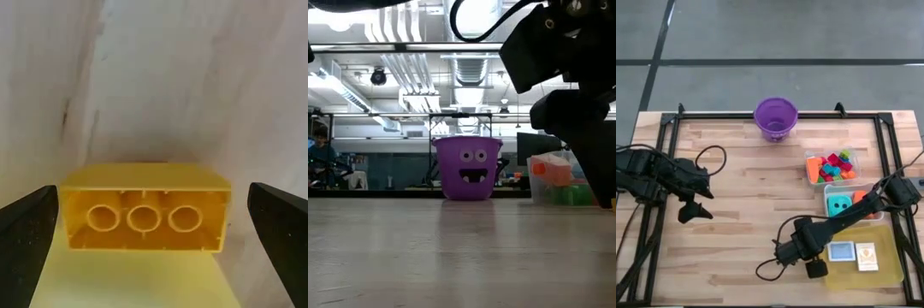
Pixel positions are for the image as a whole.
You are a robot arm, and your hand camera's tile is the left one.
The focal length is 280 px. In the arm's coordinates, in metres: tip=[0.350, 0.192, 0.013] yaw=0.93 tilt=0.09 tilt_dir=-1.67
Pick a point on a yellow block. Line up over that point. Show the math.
Yellow block: pixel (143, 208)
Where the gripper would land: (161, 201)
Gap right in the image ≈ -0.007 m
Gap up in the image ≈ -0.001 m
Image right, in the arm's axes = (cos(yaw), sin(yaw)) = (cos(0.93), sin(0.93)) = (0.598, 0.802)
Image up, in the arm's axes = (-sin(yaw), cos(yaw)) = (-0.802, 0.598)
Move = gap right · image right + gap up · image up = -0.007 · (0.598, 0.802) + (-0.001) · (-0.802, 0.598) = (-0.003, -0.006) m
New position = tip + move = (0.350, 0.192) + (-0.003, -0.006) = (0.347, 0.186) m
Length of the move = √((-0.003)² + (-0.006)²) = 0.007 m
Already lined up (within 0.02 m)? 0.007 < 0.02, so yes
